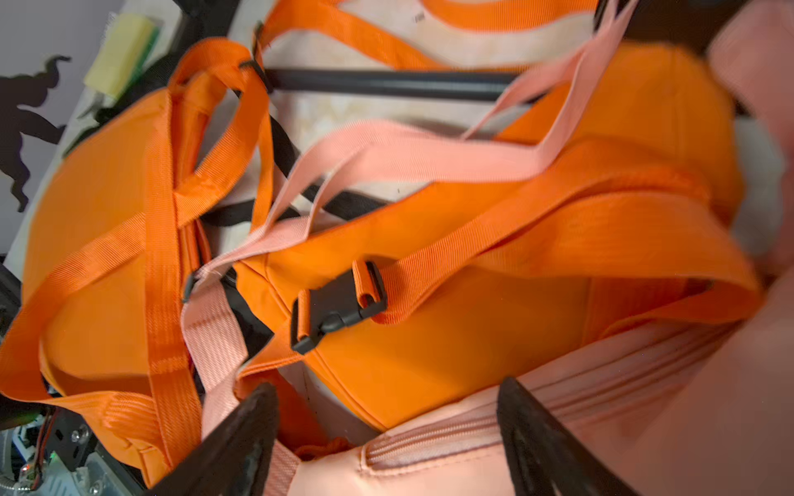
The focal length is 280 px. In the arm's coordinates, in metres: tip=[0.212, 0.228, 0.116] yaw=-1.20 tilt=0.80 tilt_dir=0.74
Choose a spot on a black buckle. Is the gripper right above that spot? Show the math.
Black buckle: pixel (339, 307)
Where the gripper would land: (437, 362)
Error right in the image: about -0.052 m
Error up in the image: about 0.030 m
Image right, in the arm's axes = (cos(yaw), sin(yaw)) = (cos(-1.20), sin(-1.20)) = (0.362, -0.932)
Image up, in the arm's axes = (-sin(yaw), cos(yaw)) = (0.932, 0.362)
Move = error right * image right + error up * image up = -0.052 * (0.362, -0.932) + 0.030 * (0.932, 0.362) = (0.009, 0.059) m
Target = tip + move = (0.212, 0.228) + (0.009, 0.059) = (0.221, 0.287) m
Distance to move = sqrt(0.009^2 + 0.059^2) = 0.060 m
Lined up (within 0.02 m)? 0.060 >= 0.02, so no
